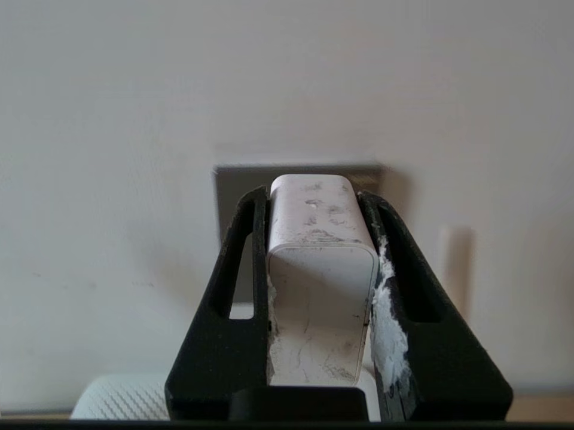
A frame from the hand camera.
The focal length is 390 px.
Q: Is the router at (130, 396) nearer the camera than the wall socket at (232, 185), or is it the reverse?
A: The wall socket sits closer.
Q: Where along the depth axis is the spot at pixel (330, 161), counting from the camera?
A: 8.0 in or so.
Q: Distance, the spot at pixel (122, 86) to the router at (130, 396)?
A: 7.8 in or so.
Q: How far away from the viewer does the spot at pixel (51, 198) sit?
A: I'd estimate 8.1 in.
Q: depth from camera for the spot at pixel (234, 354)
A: Approximately 2.7 in.
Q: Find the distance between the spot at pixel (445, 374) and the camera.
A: It's roughly 2.6 in from the lens.
